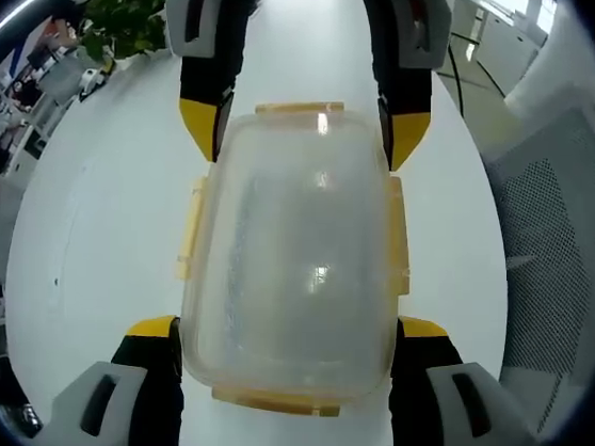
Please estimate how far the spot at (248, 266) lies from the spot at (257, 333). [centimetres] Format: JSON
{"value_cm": 4.1}

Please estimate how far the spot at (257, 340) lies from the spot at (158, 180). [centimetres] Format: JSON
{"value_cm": 21.1}

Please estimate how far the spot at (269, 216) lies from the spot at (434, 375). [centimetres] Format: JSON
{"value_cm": 12.4}

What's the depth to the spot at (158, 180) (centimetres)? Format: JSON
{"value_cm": 22.5}

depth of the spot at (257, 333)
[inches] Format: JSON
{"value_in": 4.6}

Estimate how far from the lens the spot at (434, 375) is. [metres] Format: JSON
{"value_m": 0.054}

